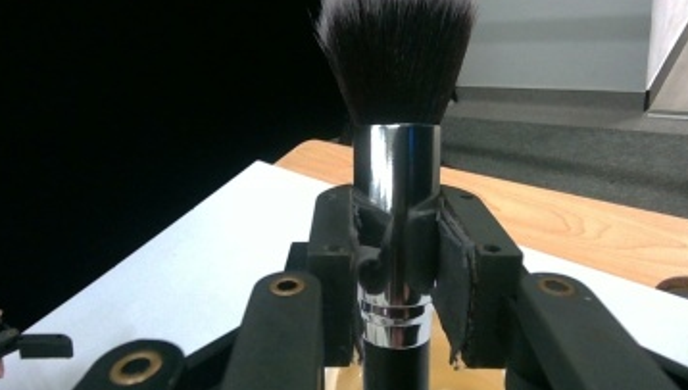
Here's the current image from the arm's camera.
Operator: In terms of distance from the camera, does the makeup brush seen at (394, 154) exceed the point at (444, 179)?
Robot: No
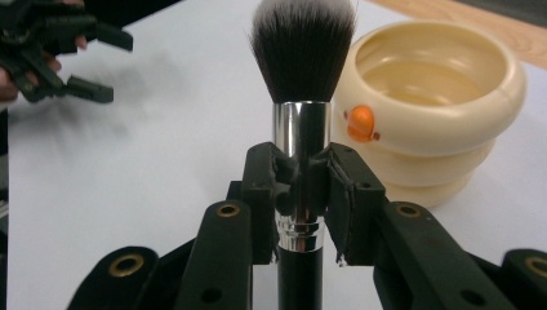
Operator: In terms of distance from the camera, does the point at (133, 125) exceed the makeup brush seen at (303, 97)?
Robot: Yes
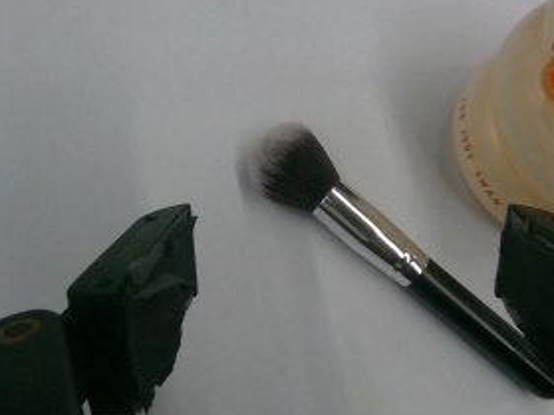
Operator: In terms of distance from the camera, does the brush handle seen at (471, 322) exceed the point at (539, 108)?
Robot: Yes
